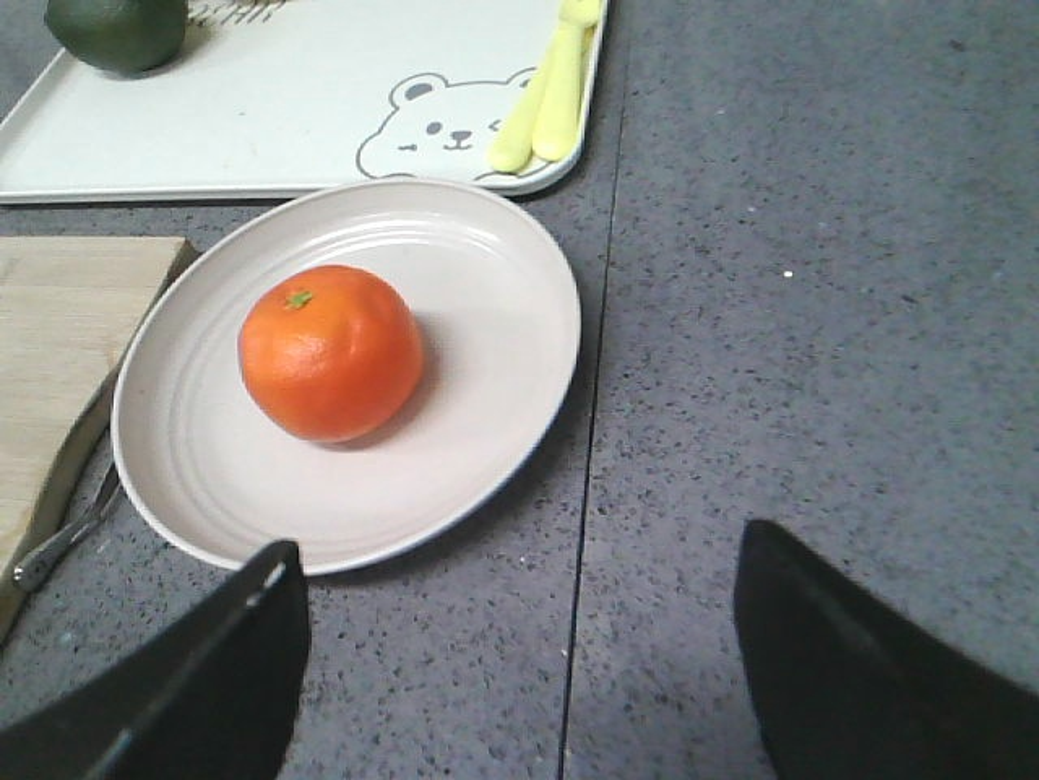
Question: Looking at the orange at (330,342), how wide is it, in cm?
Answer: 6.8 cm

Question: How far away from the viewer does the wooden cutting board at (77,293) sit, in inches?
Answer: 15.9 in

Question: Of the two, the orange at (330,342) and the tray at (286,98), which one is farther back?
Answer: the tray

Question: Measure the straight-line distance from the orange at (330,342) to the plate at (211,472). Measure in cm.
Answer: 8.4 cm

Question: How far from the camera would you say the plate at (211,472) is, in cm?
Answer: 33.0 cm

